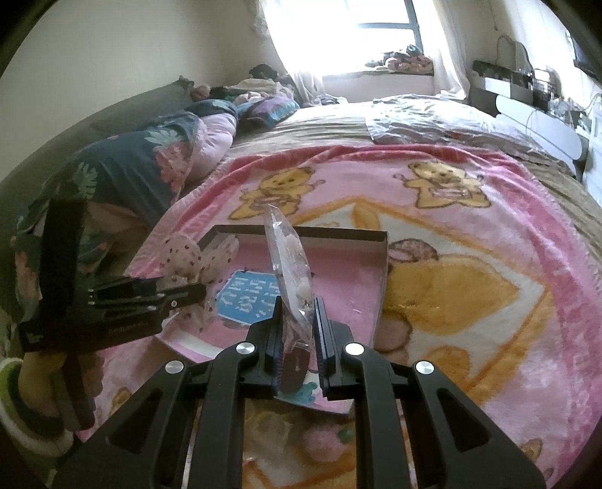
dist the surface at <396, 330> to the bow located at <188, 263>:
22.8 cm
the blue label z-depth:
29.7 cm
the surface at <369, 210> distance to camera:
39.0 cm
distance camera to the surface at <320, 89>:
215.8 cm
